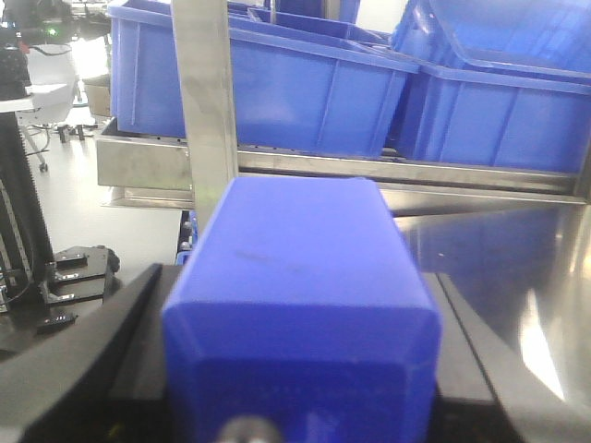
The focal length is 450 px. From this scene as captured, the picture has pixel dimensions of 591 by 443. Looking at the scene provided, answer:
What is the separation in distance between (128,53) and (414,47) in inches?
19.44

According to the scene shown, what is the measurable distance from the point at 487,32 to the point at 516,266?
601 mm

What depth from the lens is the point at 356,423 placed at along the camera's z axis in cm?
7.0

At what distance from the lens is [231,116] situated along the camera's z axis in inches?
21.69

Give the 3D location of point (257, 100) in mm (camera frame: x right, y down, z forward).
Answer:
(-40, -152, 683)

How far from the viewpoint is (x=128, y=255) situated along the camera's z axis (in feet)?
5.810

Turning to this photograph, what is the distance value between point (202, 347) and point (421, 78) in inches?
28.21

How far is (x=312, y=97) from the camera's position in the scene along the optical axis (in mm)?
699

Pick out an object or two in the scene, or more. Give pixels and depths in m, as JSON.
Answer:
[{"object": "similar blue block", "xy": [295, 305], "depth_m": 0.067}]

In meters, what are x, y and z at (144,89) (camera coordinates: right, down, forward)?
(-0.183, -0.148, 0.603)

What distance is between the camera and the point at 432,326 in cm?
6.6

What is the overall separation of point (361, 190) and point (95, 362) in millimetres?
69

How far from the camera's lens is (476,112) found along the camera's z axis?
70.2cm

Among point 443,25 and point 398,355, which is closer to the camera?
point 398,355

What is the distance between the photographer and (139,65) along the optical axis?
59.3cm

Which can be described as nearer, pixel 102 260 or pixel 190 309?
pixel 190 309

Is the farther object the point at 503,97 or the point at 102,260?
the point at 102,260

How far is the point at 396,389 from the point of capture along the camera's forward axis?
0.066 m
